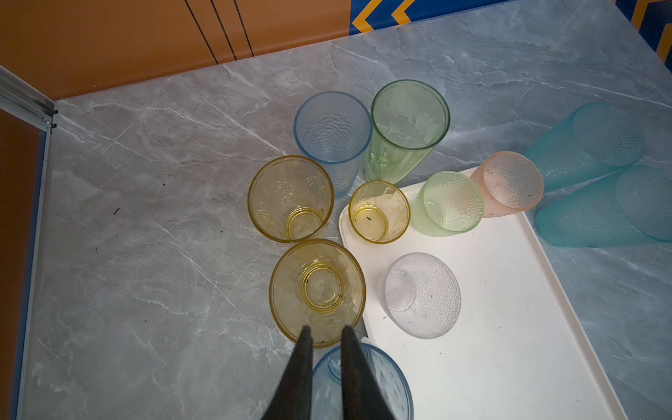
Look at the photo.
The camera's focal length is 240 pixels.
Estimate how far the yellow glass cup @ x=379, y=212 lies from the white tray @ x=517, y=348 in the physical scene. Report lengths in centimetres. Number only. 24.2
